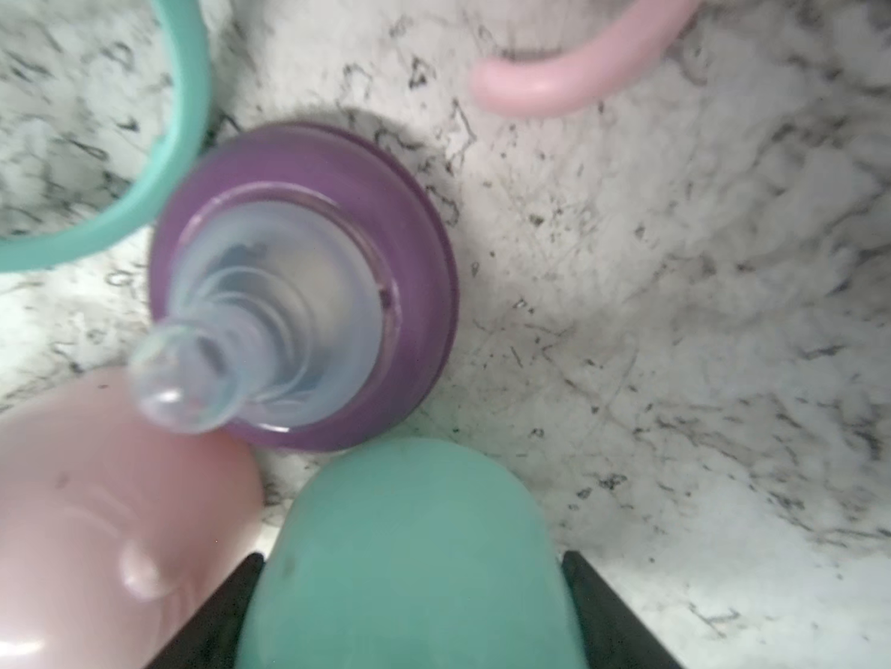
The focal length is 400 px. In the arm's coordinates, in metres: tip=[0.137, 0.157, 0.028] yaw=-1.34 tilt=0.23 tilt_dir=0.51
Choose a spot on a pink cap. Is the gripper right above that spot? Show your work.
Pink cap: at (59, 544)
Going straight down, the gripper lands at: (422, 521)
Gap right in the picture ≈ -0.062 m
Gap up in the picture ≈ 0.024 m (as if seen from straight overhead; perspective puts the point's pixel below the landing spot)
Picture right, in the arm's axes = (cos(yaw), sin(yaw)) = (cos(-1.34), sin(-1.34)) = (0.229, -0.973)
Picture up, in the arm's axes = (-sin(yaw), cos(yaw)) = (0.973, 0.229)
Move = gap right * picture right + gap up * picture up = -0.062 * (0.229, -0.973) + 0.024 * (0.973, 0.229) = (0.009, 0.066) m
Target = tip + move = (0.137, 0.157) + (0.009, 0.066) = (0.146, 0.223) m
Distance to move = sqrt(0.009^2 + 0.066^2) = 0.067 m
Lined up (within 0.02 m)? 0.067 >= 0.02, so no
